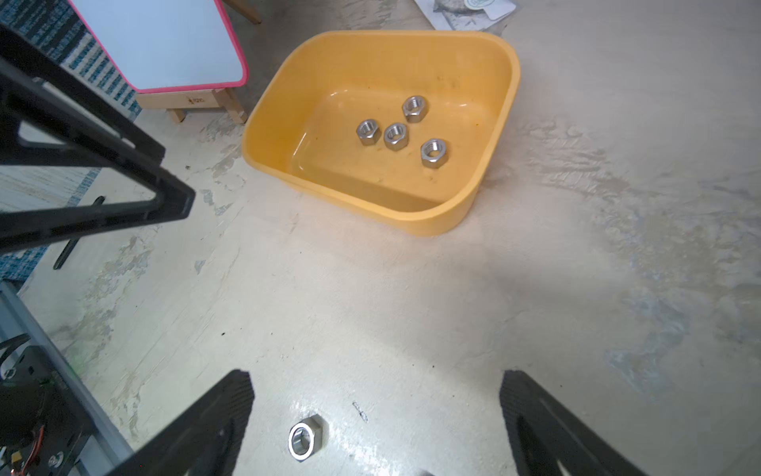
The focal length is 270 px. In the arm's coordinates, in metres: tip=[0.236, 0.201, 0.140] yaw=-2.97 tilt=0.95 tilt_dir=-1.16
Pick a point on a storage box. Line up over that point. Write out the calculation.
Storage box: at (432, 218)
Going straight down, the gripper lands at: (430, 381)
Gap right in the image ≈ 0.018 m
Gap up in the image ≈ 0.093 m
Image right, in the arm's axes = (cos(yaw), sin(yaw)) = (cos(-2.97), sin(-2.97)) = (-0.985, -0.171)
Image up, in the arm's axes = (-sin(yaw), cos(yaw)) = (0.171, -0.985)
Move = gap right * image right + gap up * image up = 0.018 * (-0.985, -0.171) + 0.093 * (0.171, -0.985) = (-0.002, -0.095) m
Goal = tip + move = (0.236, 0.201) + (-0.002, -0.095) = (0.234, 0.106) m
Length of the move = sqrt((-0.002)^2 + (-0.095)^2) = 0.095 m
Lined up already (within 0.02 m)? 0.095 >= 0.02, so no
